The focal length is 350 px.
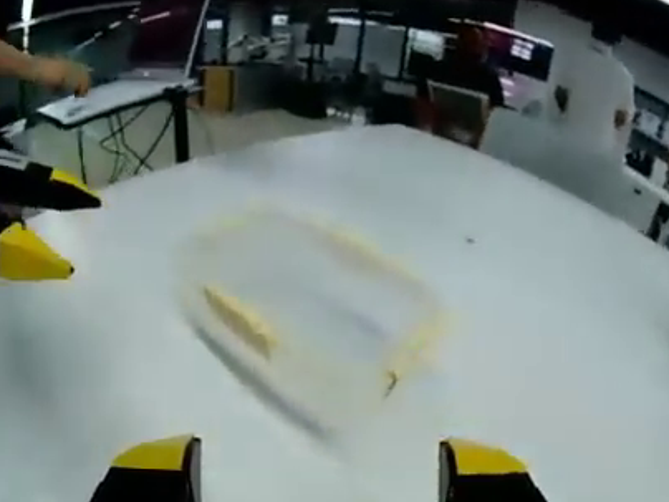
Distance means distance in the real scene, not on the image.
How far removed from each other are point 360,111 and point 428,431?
5.033 m

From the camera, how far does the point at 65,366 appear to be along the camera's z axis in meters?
0.207

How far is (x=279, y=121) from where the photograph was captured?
14.236 ft

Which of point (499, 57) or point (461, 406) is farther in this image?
point (499, 57)

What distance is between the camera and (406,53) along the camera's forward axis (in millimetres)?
4365

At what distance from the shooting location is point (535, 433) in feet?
0.688

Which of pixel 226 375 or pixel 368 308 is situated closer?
pixel 226 375

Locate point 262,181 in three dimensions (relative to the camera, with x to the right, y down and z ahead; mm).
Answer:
(-113, -112, 543)

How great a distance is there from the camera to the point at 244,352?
0.253 metres

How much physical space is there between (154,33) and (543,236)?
0.887 meters

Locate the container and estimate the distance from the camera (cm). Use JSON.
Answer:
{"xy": [317, 313], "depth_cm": 29.9}

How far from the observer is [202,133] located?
366.5 centimetres

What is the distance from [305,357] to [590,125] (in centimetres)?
242.1

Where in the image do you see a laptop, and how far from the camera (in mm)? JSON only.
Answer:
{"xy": [168, 27], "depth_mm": 578}

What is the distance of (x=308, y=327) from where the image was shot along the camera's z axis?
0.932 feet

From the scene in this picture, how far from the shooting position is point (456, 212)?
1.717 feet

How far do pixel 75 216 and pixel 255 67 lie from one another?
205.01 inches

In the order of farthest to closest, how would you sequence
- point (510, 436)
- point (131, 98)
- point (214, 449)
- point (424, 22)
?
point (424, 22) → point (131, 98) → point (510, 436) → point (214, 449)

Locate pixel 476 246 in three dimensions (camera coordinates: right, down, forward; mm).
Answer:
(189, -10, 442)
